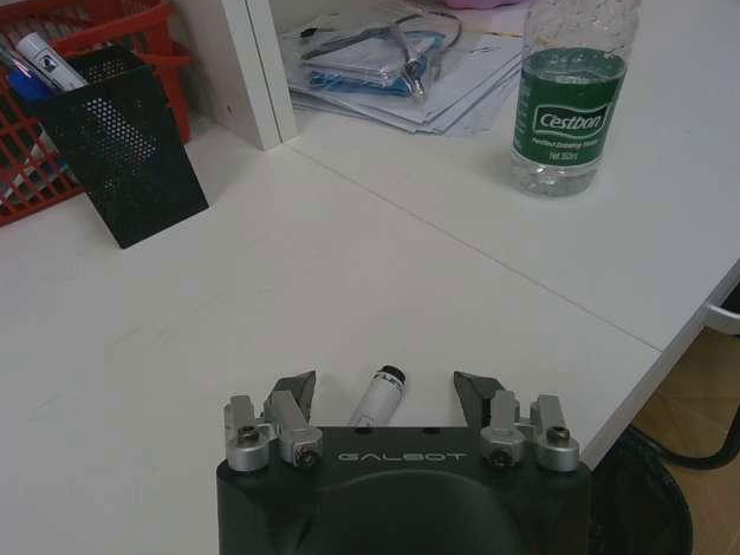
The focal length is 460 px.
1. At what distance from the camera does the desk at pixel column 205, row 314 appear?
Roughly 28.0 cm.
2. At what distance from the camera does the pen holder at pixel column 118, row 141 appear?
Roughly 29.6 cm.
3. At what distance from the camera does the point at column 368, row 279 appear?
Roughly 28.8 cm.
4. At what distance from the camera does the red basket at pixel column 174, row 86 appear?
Roughly 40.3 cm.
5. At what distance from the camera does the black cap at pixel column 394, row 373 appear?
Roughly 22.3 cm.
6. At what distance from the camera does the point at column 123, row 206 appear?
Roughly 31.8 cm.
